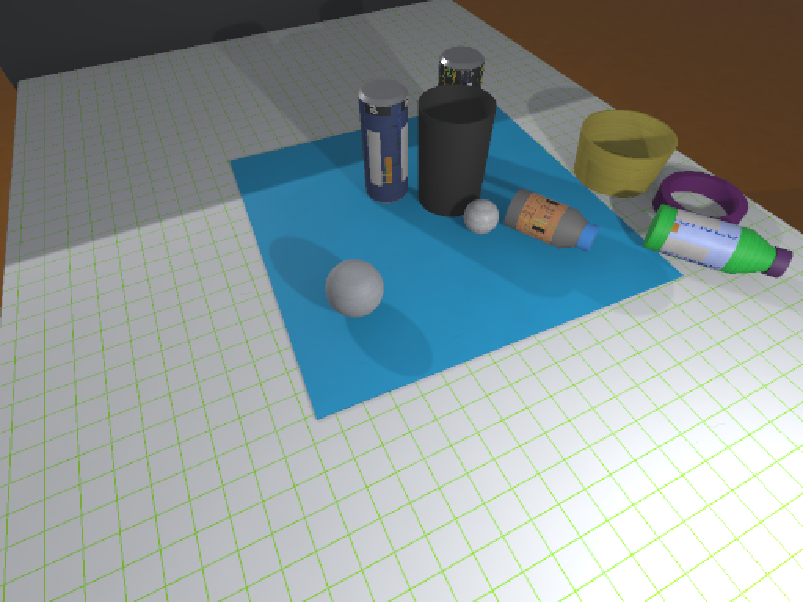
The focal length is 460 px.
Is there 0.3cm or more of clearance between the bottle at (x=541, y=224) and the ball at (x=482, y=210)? Yes
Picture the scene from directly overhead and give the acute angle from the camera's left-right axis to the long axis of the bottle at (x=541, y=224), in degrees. 35
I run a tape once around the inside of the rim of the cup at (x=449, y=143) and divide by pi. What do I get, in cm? 8.0
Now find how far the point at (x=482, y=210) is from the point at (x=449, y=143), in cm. 8.1
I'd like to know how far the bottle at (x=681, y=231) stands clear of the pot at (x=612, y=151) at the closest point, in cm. 5.6
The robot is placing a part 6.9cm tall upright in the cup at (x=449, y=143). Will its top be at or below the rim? Yes
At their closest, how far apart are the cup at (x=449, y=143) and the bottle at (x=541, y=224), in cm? 4.6
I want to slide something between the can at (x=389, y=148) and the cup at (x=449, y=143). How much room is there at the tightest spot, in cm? 1.1
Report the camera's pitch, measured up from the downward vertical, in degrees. 39
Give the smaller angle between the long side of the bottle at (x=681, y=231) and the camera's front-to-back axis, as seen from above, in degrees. 62
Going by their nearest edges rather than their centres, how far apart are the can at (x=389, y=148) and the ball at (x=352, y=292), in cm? 13.2
